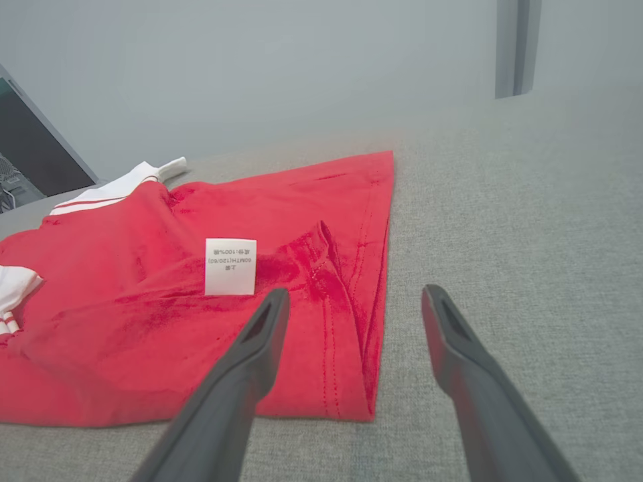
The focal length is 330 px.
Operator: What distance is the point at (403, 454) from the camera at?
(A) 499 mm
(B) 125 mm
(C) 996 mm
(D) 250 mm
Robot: (B)
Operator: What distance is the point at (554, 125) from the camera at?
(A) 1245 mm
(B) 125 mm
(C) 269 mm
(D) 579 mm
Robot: (C)
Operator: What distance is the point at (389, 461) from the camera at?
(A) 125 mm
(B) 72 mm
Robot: (A)
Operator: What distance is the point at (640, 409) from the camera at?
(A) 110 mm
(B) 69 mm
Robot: (A)
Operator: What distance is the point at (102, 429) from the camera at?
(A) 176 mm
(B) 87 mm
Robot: (A)
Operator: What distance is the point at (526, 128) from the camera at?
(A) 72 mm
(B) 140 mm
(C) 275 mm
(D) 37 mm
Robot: (C)
